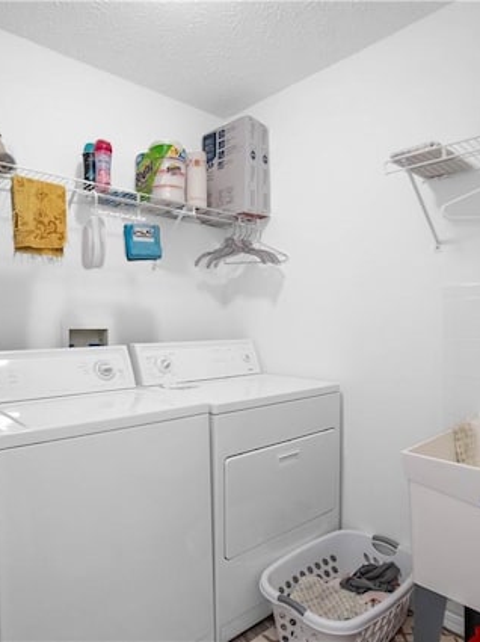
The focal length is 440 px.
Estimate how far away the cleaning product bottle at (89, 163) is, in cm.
199.8
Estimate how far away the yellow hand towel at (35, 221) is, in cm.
171.4
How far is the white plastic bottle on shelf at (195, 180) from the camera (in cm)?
226.6
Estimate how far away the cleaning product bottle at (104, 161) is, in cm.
196.8
